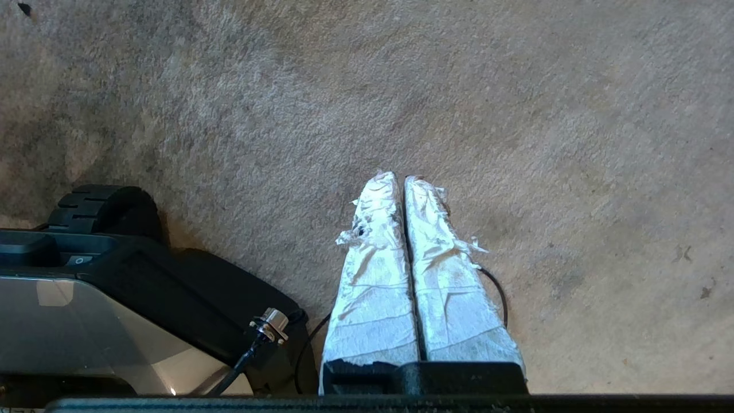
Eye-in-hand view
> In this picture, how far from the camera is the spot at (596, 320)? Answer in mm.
584 mm.
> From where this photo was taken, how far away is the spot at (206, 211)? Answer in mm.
523 mm.
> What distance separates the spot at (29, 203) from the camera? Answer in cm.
52.4 cm.
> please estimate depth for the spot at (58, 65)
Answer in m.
0.461 m.
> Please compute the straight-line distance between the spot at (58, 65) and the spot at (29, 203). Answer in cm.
20.8 cm.
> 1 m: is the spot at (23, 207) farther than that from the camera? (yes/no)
No.
